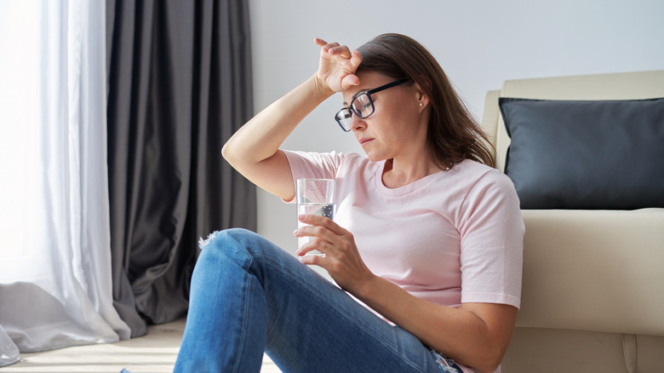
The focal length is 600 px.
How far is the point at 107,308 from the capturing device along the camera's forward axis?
7.88 ft

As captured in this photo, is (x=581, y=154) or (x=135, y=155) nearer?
(x=581, y=154)

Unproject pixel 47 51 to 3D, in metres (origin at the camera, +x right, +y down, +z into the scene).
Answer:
(-1.08, -0.51, 2.29)

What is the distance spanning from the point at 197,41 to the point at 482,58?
1352 millimetres

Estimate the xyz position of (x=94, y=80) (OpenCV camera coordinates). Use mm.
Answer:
(-943, -420, 2395)

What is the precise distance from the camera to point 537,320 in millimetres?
1397

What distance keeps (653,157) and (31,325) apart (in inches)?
85.8

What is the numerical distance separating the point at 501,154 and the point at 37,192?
1.75 metres

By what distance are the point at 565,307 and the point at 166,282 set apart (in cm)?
197

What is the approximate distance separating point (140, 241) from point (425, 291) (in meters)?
1.80

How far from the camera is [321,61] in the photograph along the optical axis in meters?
1.38

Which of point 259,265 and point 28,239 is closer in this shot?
point 259,265

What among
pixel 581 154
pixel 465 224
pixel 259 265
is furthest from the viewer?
pixel 581 154

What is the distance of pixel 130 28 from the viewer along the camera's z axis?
2529mm

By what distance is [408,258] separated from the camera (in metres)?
1.21

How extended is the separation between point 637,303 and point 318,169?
80 cm

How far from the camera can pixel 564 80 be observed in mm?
2316

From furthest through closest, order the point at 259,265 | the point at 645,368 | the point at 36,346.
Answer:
the point at 36,346, the point at 645,368, the point at 259,265

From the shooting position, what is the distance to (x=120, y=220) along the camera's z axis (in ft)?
8.24

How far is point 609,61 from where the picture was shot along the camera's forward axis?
8.02 feet

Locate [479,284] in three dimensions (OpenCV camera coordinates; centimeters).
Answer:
(27, 18, 111)

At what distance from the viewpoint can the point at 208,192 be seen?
9.89 ft

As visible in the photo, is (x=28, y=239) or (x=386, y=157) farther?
(x=28, y=239)
